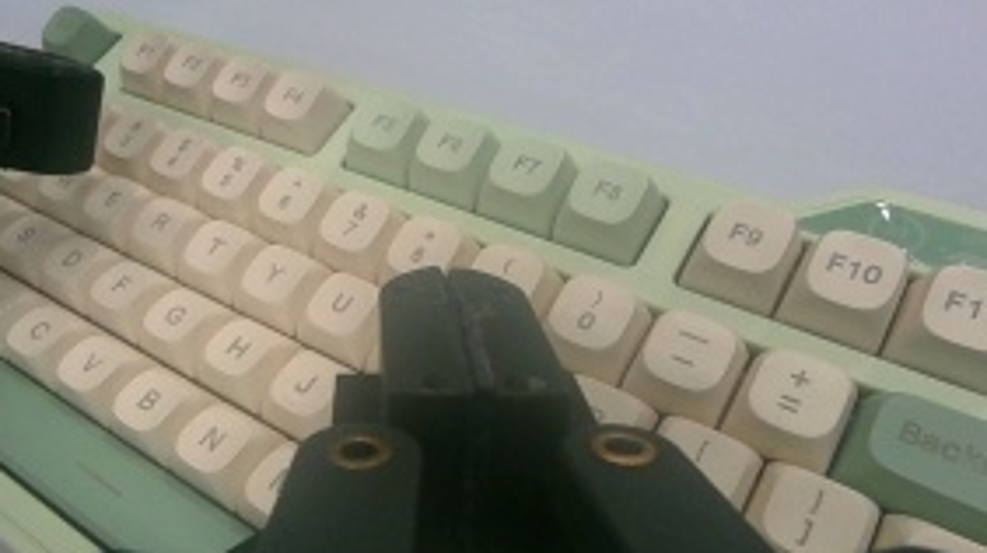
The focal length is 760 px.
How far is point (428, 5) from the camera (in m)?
0.27
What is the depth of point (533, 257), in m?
0.15
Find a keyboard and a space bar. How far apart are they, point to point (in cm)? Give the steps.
Keyboard: pixel (85, 334), depth ≈ 17.2 cm
Space bar: pixel (141, 512), depth ≈ 14.6 cm
Gap in the image plane ≈ 4.1 cm
Depth gap = 17.2 − 14.6 = 2.6 cm
Distance = √(gap in the image plane² + depth gap²) = √(4.1² + 2.6²) = 4.9 cm
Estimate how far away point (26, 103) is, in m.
0.16
